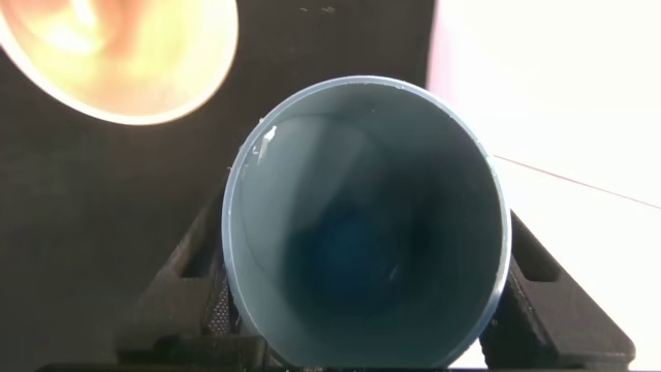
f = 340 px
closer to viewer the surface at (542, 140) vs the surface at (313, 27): The surface at (313, 27)
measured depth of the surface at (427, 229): 115 millimeters
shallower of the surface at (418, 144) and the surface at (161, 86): The surface at (418, 144)
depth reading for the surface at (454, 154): 90 millimeters
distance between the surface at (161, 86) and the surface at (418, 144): 127 millimeters
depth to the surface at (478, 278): 84 millimeters
